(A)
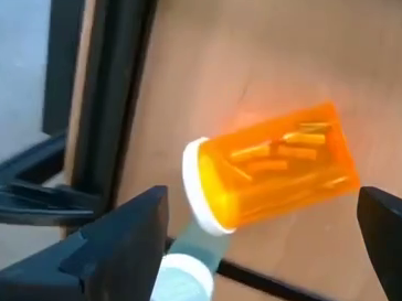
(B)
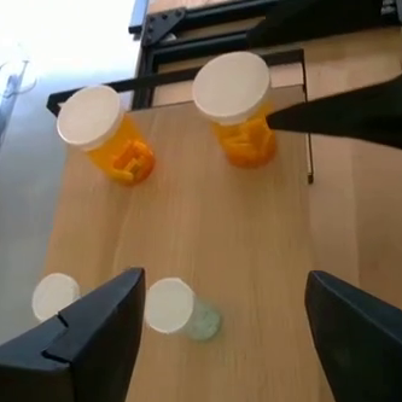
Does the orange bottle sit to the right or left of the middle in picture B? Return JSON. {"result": "left"}
